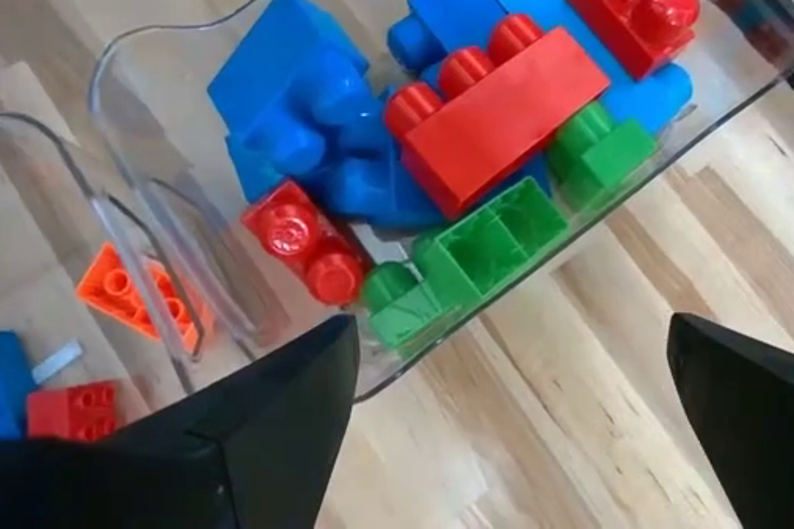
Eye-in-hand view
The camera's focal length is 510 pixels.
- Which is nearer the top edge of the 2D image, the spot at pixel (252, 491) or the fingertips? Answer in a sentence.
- The fingertips are nearer the top of the 2D image than the spot at pixel (252, 491).
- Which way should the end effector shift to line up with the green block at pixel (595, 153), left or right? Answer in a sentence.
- In the photo, the green block at pixel (595, 153) is found to the right of the gripper.
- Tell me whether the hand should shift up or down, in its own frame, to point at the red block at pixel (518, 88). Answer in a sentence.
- In the gripper's frame, pointing straight at the red block at pixel (518, 88) requires the gripper to move up.
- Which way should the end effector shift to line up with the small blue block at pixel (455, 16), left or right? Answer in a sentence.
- In the photo, the small blue block at pixel (455, 16) is found to the left of the gripper.
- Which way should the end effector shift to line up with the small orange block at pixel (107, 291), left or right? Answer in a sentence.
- In the photo, the small orange block at pixel (107, 291) is found to the left of the gripper.
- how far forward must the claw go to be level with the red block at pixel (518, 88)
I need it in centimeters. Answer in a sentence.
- Projected onto the approach axis, the distance from the fingertips to the red block at pixel (518, 88) comes to 14.3 centimeters.
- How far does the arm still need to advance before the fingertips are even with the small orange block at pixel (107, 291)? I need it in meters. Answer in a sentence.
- For the fingertips to be even with the small orange block at pixel (107, 291), the arm must advance 0.139 meters.
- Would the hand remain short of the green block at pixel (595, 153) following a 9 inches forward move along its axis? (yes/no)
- no
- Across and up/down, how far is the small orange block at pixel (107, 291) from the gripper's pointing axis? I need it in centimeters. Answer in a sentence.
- To line the gripper up with the small orange block at pixel (107, 291) in its own frame, it should move 19.7 centimeters to the left and 5.6 centimeters down.
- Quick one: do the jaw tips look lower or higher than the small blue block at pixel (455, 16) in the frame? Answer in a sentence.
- The jaw tips are lower in the frame.
